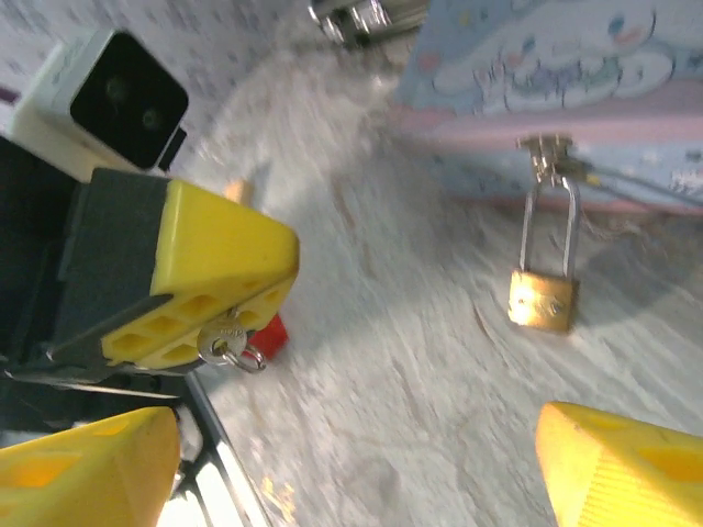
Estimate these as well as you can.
Looking at the image, the padlock at pixel (x=542, y=300) is positioned relative to the pastel tin at pixel (x=549, y=66) in this vertical direction: down.
In the photo, the key at pixel (x=227, y=344) appears, relative to the pastel tin at pixel (x=549, y=66), more to the left.
From the jaws, the padlock at pixel (x=542, y=300) is off to the right as seen in the photo.
